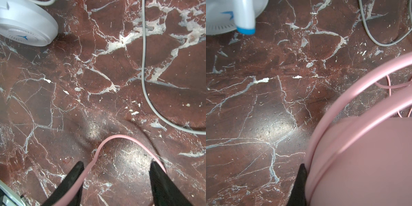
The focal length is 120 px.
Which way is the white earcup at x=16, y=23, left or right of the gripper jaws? Left, as far as I can tell.
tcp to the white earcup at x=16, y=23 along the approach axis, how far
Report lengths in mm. Around 128 mm forward.
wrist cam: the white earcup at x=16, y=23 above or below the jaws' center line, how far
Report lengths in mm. You need 105 mm up.
